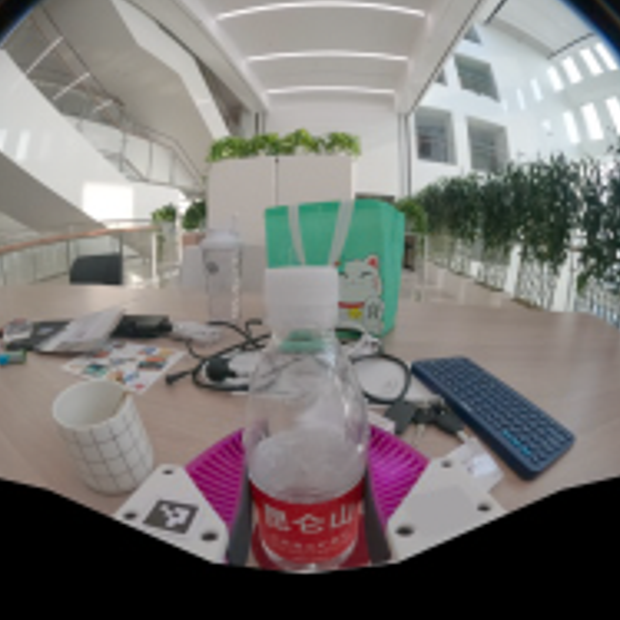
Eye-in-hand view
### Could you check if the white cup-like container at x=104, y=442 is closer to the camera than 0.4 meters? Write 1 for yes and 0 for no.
1

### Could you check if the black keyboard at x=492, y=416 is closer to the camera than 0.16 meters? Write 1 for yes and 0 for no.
0

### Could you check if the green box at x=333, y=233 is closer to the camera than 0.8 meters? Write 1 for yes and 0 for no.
1

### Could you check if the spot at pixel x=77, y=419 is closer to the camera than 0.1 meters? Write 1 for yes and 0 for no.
0

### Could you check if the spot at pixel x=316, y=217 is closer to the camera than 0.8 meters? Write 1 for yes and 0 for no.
1

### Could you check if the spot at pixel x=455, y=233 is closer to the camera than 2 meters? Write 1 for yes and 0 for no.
0

